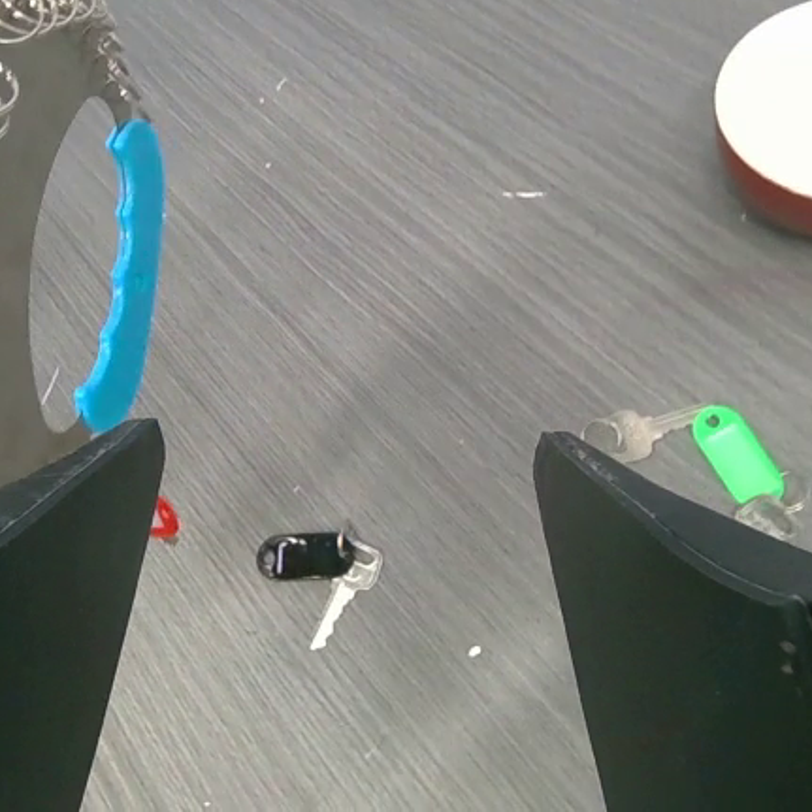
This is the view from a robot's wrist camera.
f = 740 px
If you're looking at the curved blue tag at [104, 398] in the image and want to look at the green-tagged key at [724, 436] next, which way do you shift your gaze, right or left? right
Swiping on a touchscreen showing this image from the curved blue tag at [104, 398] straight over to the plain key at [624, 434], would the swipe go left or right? right
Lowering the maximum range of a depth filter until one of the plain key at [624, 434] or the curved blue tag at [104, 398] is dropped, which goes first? the plain key
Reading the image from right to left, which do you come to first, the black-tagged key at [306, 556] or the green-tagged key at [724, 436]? the green-tagged key
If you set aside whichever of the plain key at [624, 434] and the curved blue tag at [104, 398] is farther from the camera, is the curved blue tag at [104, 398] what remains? yes
